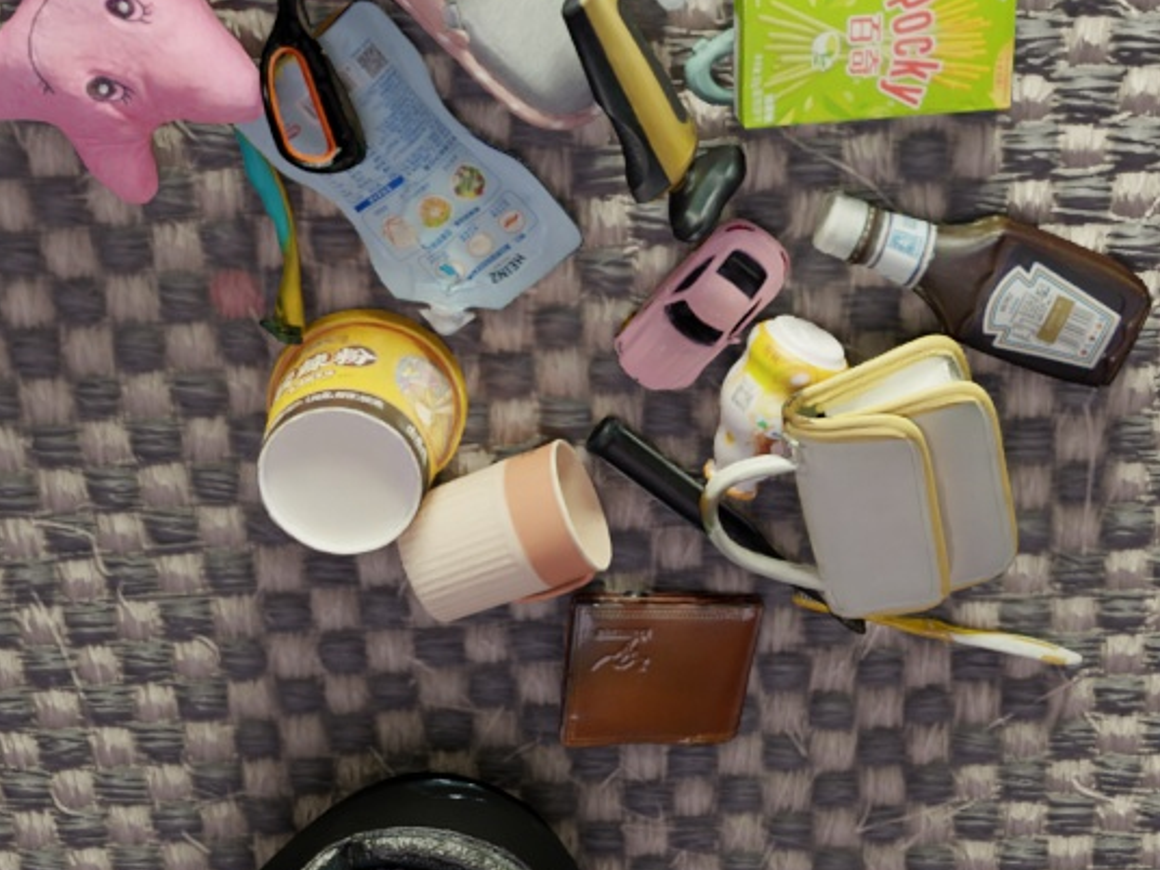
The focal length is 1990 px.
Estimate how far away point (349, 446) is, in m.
1.090
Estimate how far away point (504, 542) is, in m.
1.161
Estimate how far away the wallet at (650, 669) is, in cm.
125.0
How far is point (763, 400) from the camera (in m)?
1.139
